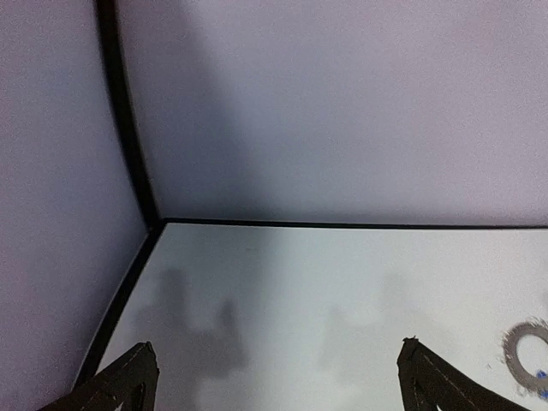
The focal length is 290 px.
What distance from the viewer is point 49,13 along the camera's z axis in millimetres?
299

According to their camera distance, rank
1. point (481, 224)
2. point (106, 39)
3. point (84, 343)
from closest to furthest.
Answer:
1. point (84, 343)
2. point (106, 39)
3. point (481, 224)

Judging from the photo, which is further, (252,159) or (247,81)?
(252,159)

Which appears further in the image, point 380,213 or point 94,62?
point 380,213

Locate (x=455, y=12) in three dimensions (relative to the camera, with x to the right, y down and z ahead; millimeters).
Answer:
(329, -337, 359)

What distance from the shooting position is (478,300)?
413 millimetres

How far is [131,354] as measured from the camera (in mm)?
82

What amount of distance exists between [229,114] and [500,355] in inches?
24.82

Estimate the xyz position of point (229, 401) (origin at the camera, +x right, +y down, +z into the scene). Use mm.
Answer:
(-49, 256, 327)

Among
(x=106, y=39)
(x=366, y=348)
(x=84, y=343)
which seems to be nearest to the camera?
(x=366, y=348)

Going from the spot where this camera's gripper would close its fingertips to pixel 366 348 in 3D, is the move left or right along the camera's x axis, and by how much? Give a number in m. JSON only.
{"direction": "right", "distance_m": 0.144}

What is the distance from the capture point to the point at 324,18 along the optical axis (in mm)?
407

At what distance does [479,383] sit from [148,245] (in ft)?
2.212

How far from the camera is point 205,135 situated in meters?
0.552

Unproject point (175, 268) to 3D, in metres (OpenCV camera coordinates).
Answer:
(-0.173, 0.117, 0.533)

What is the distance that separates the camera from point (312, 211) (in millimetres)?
634

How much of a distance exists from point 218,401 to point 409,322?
0.309m

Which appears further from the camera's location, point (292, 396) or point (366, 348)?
point (366, 348)

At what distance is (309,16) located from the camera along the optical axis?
16.07 inches

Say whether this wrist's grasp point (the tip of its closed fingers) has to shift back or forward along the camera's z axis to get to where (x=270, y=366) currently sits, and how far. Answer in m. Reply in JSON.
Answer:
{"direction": "forward", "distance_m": 0.277}

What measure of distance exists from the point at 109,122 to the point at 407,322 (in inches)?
25.79

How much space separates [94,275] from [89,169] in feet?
0.637

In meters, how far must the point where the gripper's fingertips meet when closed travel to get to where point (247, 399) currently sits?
0.310

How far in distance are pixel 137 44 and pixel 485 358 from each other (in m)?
0.797

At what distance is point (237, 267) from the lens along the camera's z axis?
531 mm

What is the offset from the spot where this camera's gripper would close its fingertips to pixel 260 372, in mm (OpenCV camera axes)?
(-11, 175, 269)

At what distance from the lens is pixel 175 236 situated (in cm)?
61.1
